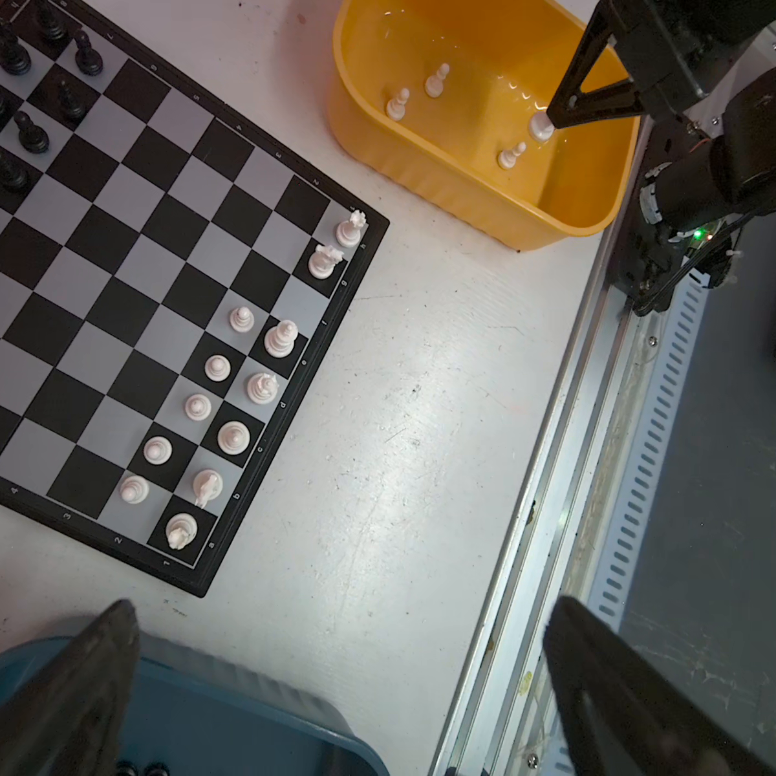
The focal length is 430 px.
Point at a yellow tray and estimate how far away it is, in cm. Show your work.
Position in the image: (506, 44)
Opposite edges: (330, 124), (637, 124)
Apparent span = 637 - 330 = 307 px
True span ≈ 24.9 cm
Depth = focal length * true span / apparent span = 430 * 24.9 / 307 = 34.9 cm
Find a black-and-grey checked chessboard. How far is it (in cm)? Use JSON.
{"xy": [15, 376], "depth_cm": 25.7}
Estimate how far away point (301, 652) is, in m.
0.303
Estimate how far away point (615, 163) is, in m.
0.349
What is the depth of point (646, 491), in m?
0.397
